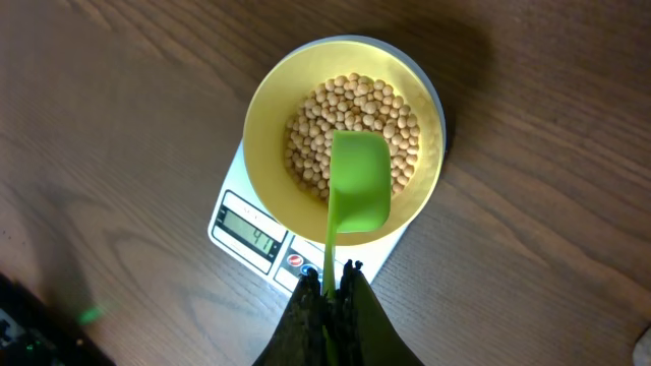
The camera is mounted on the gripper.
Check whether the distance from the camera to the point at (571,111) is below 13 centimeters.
no

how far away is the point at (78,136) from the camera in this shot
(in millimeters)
369 millimeters

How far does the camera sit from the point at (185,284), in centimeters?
35 centimeters

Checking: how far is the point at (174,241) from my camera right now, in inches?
14 inches

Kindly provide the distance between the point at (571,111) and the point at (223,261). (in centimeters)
32 centimeters

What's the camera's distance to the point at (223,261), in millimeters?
331 millimeters

